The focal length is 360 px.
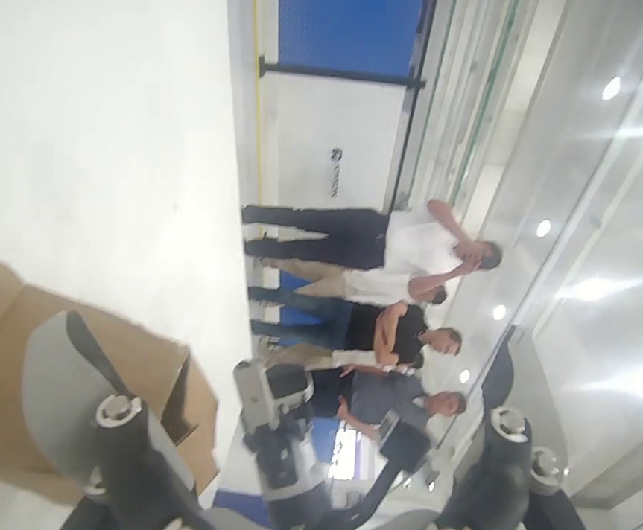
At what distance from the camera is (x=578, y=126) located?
3.88 meters

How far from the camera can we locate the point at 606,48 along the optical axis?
3467 millimetres

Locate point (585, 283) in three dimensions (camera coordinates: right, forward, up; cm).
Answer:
(328.7, 431.9, -22.2)

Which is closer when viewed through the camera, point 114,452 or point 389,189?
point 114,452

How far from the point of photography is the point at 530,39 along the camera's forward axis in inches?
159.37

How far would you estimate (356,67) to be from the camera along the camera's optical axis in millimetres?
2664

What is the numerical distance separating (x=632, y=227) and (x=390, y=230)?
11.360ft

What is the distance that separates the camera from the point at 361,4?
97.89 inches

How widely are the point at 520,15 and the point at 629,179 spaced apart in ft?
6.82

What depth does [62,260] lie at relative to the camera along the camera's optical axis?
0.655ft

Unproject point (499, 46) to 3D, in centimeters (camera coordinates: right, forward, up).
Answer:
(197.2, 411.8, 242.1)

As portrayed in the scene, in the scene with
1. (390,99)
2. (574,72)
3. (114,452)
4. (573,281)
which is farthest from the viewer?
(573,281)

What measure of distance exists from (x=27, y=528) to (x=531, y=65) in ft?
17.45

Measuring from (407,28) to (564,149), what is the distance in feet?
8.87

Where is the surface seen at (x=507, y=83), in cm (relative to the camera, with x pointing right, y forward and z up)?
(216.3, 429.7, 210.5)

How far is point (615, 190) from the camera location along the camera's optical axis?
3.69m

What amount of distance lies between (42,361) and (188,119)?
1.013 feet

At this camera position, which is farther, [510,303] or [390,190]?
[510,303]

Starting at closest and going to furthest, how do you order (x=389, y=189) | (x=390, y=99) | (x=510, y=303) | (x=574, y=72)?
1. (x=390, y=99)
2. (x=389, y=189)
3. (x=574, y=72)
4. (x=510, y=303)

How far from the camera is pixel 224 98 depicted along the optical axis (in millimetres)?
430

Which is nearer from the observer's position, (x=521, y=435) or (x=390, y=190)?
(x=521, y=435)

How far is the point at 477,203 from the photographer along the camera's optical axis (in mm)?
5155

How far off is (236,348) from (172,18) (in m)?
0.46
